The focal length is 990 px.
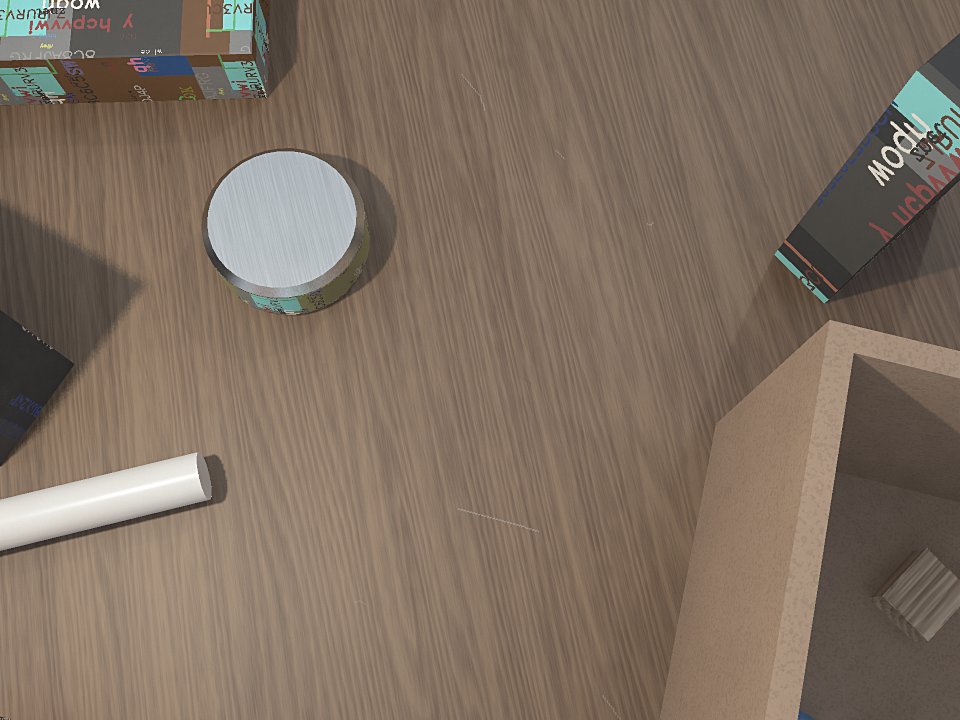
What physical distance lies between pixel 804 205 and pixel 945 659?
24.8 cm

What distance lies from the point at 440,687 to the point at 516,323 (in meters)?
0.191

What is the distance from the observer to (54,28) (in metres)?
0.529

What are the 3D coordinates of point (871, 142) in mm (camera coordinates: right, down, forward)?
(166, -92, 420)

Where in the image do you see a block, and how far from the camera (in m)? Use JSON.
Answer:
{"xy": [919, 595], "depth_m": 0.474}

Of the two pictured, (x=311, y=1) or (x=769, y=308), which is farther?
(x=311, y=1)

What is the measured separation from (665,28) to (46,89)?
35.7 centimetres

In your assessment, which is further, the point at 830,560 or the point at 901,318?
the point at 901,318

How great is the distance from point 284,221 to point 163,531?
0.556 feet

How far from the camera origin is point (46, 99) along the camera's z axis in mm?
562

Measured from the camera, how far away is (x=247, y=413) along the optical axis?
1.697 feet

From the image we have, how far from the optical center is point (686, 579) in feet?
1.625

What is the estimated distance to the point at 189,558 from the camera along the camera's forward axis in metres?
0.496

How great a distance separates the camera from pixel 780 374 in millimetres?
408

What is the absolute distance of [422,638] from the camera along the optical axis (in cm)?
48.6

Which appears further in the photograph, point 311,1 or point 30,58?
point 311,1

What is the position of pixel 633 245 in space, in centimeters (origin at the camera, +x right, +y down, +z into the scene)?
(8.5, -6.3, 54.7)

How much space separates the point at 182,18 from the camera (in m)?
0.532
